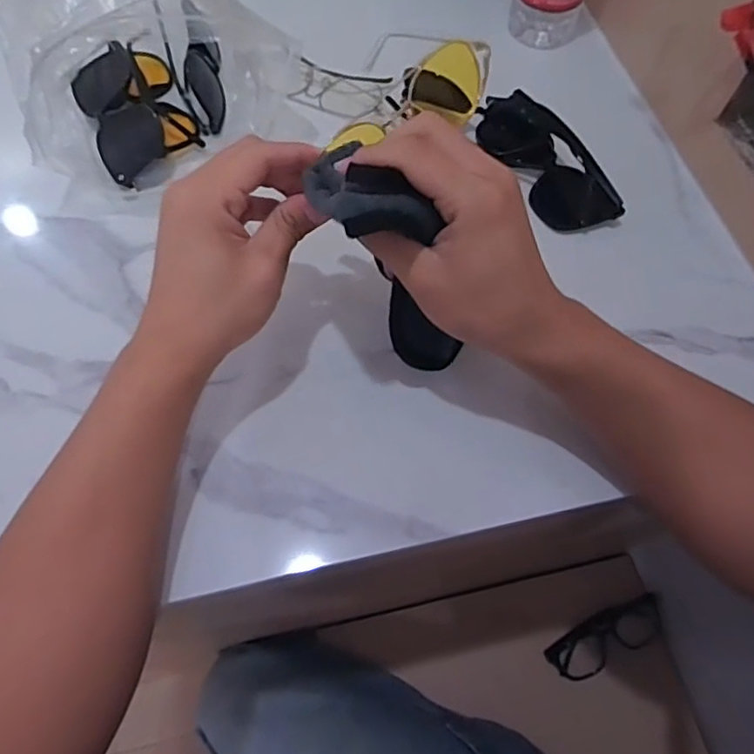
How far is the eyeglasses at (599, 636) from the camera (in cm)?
68.4
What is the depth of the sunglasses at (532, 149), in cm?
46.6
